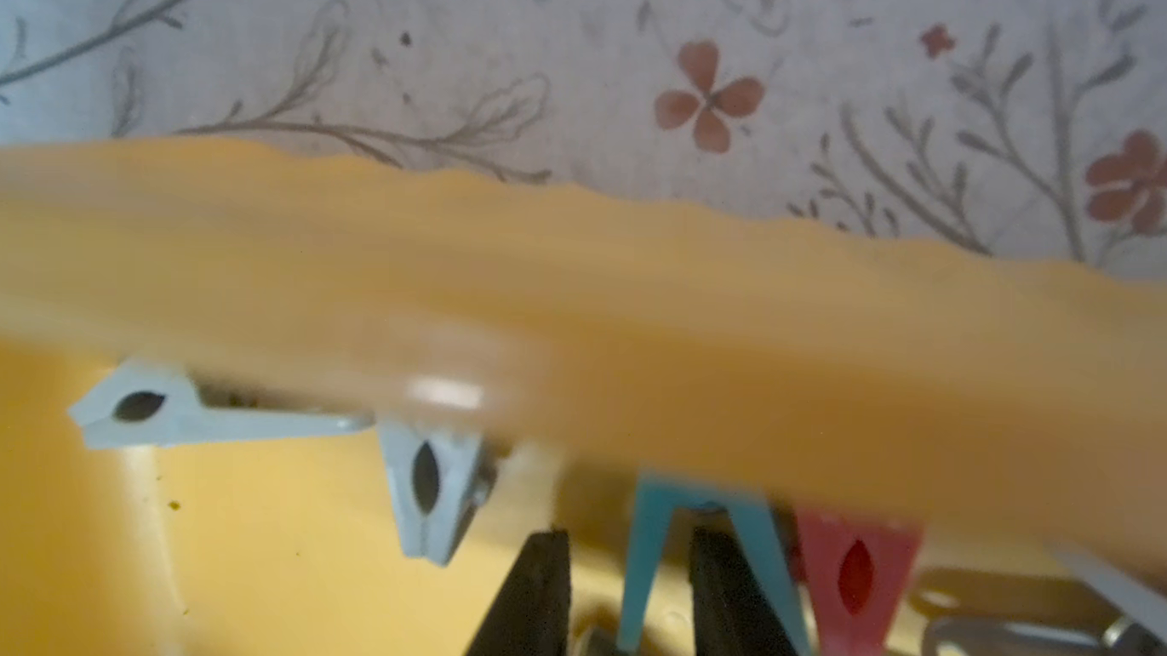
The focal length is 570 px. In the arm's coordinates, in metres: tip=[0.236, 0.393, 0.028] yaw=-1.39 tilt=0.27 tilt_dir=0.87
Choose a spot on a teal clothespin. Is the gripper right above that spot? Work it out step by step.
Teal clothespin: at (756, 533)
Going straight down, the gripper lands at: (632, 564)
Gap right in the picture ≈ 0.020 m
Gap up in the picture ≈ 0.012 m
Picture right, in the arm's axes = (cos(yaw), sin(yaw)) = (cos(-1.39), sin(-1.39)) = (0.180, -0.984)
Picture up, in the arm's axes = (-sin(yaw), cos(yaw)) = (0.984, 0.180)
Move = gap right * picture right + gap up * picture up = 0.020 * (0.180, -0.984) + 0.012 * (0.984, 0.180) = (0.015, -0.018) m
New position = tip + move = (0.236, 0.393) + (0.015, -0.018) = (0.251, 0.375) m
Length of the move = sqrt(0.015^2 + (-0.018)^2) = 0.023 m
Lined up (within 0.02 m)? 0.023 >= 0.02, so no
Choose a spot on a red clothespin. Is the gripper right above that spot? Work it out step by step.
Red clothespin: at (858, 554)
Going straight down, the gripper lands at: (632, 564)
Gap right in the picture ≈ 0.035 m
Gap up in the picture ≈ 0.008 m
Picture right, in the arm's axes = (cos(yaw), sin(yaw)) = (cos(-1.39), sin(-1.39)) = (0.180, -0.984)
Picture up, in the arm's axes = (-sin(yaw), cos(yaw)) = (0.984, 0.180)
Move = gap right * picture right + gap up * picture up = 0.035 * (0.180, -0.984) + 0.008 * (0.984, 0.180) = (0.014, -0.033) m
New position = tip + move = (0.236, 0.393) + (0.014, -0.033) = (0.250, 0.360) m
Length of the move = sqrt(0.014^2 + (-0.033)^2) = 0.036 m
Lined up (within 0.02 m)? 0.036 >= 0.02, so no
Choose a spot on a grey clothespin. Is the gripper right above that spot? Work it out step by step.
Grey clothespin: at (149, 405)
Going straight down, the gripper lands at: (632, 564)
Gap right in the picture ≈ -0.082 m
Gap up in the picture ≈ 0.023 m
Picture right, in the arm's axes = (cos(yaw), sin(yaw)) = (cos(-1.39), sin(-1.39)) = (0.180, -0.984)
Picture up, in the arm's axes = (-sin(yaw), cos(yaw)) = (0.984, 0.180)
Move = gap right * picture right + gap up * picture up = -0.082 * (0.180, -0.984) + 0.023 * (0.984, 0.180) = (0.008, 0.085) m
New position = tip + move = (0.236, 0.393) + (0.008, 0.085) = (0.244, 0.478) m
Length of the move = sqrt(0.008^2 + 0.085^2) = 0.085 m
Lined up (within 0.02 m)? 0.085 >= 0.02, so no
